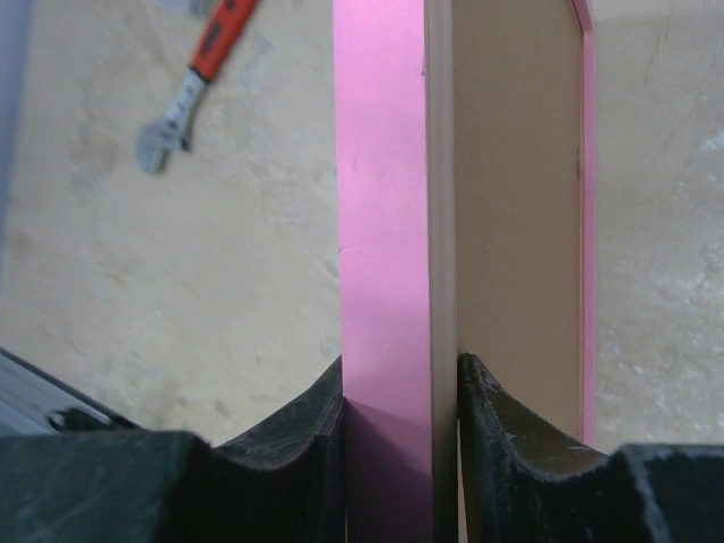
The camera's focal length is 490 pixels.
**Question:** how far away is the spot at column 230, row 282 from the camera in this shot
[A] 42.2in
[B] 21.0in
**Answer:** B

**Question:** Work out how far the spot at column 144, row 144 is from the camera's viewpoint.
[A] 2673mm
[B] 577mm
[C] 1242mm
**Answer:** B

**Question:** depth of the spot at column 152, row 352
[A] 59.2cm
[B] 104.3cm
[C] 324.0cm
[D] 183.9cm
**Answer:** A

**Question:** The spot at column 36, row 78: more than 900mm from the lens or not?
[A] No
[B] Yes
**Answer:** A

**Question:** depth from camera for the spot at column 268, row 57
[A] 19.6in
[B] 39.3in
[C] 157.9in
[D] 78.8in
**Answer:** A

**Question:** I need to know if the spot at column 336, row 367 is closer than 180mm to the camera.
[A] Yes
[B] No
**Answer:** A

